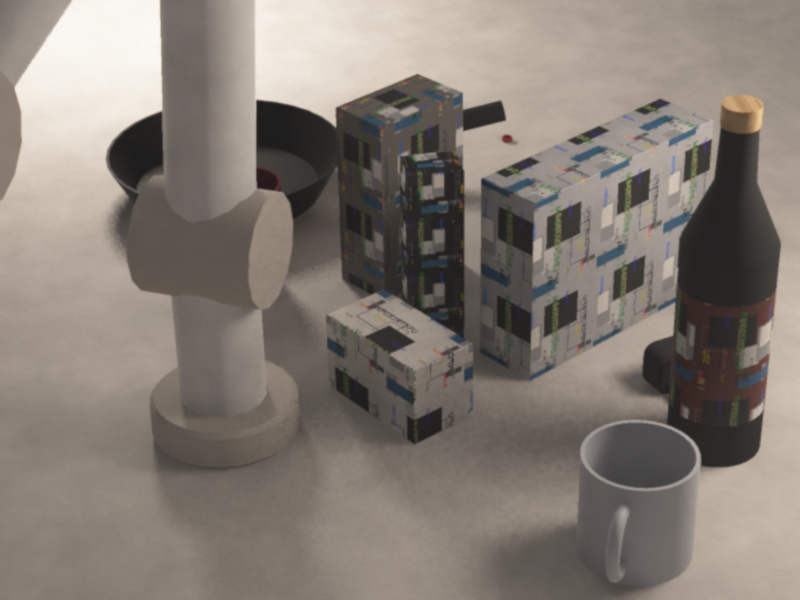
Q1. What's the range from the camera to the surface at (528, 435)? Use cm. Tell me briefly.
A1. Around 152 cm.

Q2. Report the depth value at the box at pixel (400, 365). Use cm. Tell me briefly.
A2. Depth: 148 cm.

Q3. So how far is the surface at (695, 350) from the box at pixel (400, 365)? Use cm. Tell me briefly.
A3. Somewhere around 23 cm.

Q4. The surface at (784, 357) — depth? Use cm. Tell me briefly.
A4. About 161 cm.

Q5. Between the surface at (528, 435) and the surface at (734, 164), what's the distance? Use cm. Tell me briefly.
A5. My estimate is 30 cm.

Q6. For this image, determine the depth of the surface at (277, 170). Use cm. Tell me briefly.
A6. The camera is 192 cm from the surface at (277, 170).

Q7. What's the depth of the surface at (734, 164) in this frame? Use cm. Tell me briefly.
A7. 136 cm or so.

